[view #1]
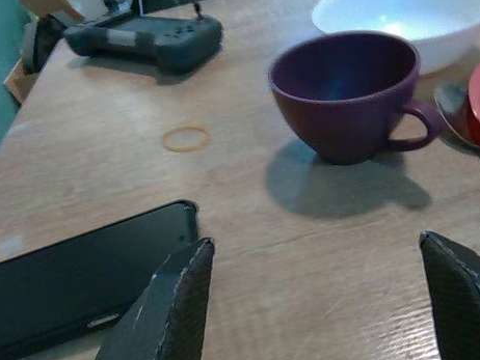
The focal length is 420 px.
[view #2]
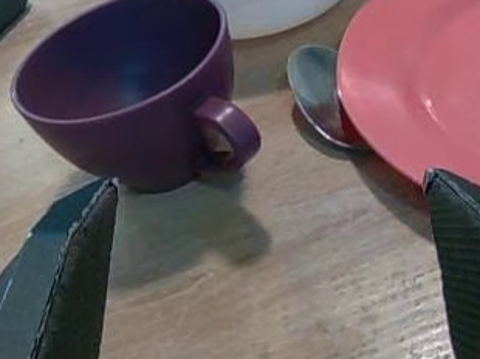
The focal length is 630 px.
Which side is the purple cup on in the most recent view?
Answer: Left
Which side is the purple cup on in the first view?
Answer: Right
